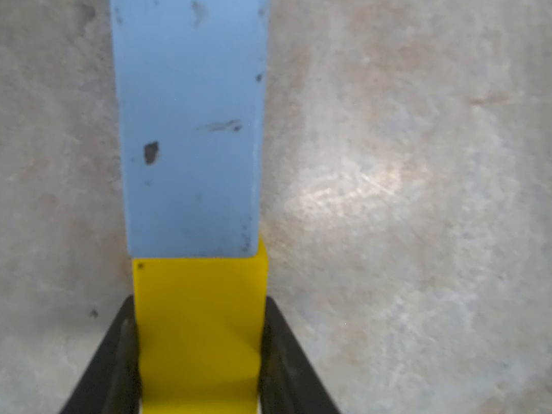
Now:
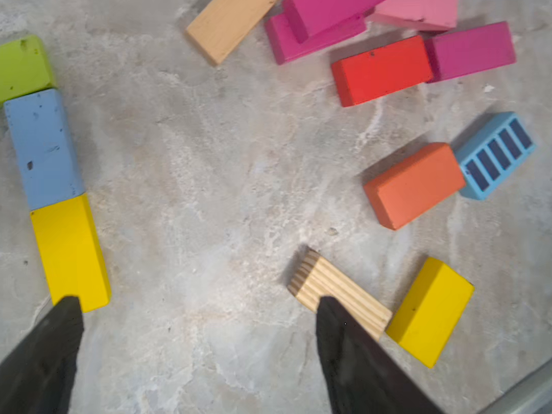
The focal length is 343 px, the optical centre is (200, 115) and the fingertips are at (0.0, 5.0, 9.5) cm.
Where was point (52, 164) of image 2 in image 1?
[210, 158]
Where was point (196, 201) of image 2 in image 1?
[475, 293]
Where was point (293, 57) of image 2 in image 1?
out of view
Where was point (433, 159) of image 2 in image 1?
out of view
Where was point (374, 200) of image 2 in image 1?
out of view
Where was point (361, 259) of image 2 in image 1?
out of view
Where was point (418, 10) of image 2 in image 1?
out of view
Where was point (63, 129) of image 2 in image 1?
[264, 73]
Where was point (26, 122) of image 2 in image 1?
[166, 21]
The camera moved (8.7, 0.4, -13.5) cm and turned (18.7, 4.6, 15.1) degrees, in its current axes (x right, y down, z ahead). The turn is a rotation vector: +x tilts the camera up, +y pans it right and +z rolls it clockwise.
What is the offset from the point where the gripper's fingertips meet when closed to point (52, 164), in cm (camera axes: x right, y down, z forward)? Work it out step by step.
Match in image 1: (210, 158)
Lens distortion: small
With the camera's turn undone = (210, 158) rotated by (-18.7, -4.6, -15.1) degrees = (210, 279)
Parallax in x = 210 - 52 = 158 px
Pixels from centre = 210 - 200 = 10 px
Depth = (focal length * move right - pixels from centre * move ahead) / parallax = (343 * 8.7 - 10 * (-13.5)) / 158 = (2984.1 - (-135)) / 158 = 3119.1 / 158 = 19.7 cm
Right of the camera ~ -8.5 cm
Down from the camera ~ 2.6 cm
From the fingertips = (right, down, depth) - fingertips = (-8.5, 2.6, 19.7) - (0.0, 5.0, 9.5) = (-8.5, -2.4, 10.2) cm
Between the fingers? no
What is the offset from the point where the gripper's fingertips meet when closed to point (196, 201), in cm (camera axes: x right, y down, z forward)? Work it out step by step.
Match in image 1: (475, 293)
Lens distortion: small
With the camera's turn undone = (475, 293) rotated by (-18.7, -4.6, -15.1) degrees = (541, 351)
Parallax in x = 541 - 196 = 345 px
Pixels from centre = 541 - 200 = 341 px
Depth = (focal length * move right - pixels from centre * move ahead) / parallax = (343 * 8.7 - 341 * (-13.5)) / 345 = (2984.1 - (-4603.5)) / 345 = 7587.6 / 345 = 22.0 cm
Right of the camera ~ -0.2 cm
Down from the camera ~ 5.2 cm
From the fingertips = (right, down, depth) - fingertips = (-0.2, 5.2, 22.0) - (0.0, 5.0, 9.5) = (-0.2, 0.2, 12.5) cm
Between the fingers? no
